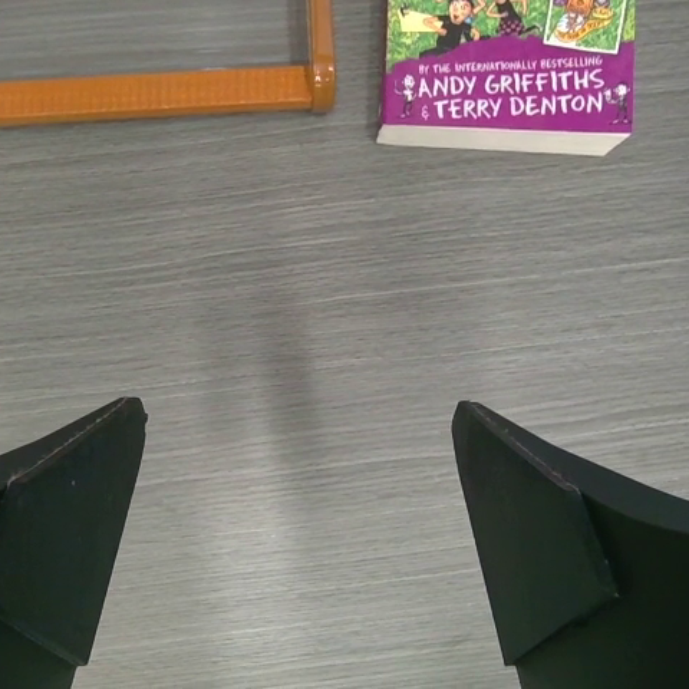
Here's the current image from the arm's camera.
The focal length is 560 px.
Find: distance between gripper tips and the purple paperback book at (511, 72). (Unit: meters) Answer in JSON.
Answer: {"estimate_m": 0.238}
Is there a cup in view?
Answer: No, there's no cup.
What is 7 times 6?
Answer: 7 times 6 is 42.
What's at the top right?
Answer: A paperback book
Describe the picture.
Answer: A gripper's two dark jaws are open over a grey, wood-grain surface, with part of an orange frame-like object and a colourful book at the top.
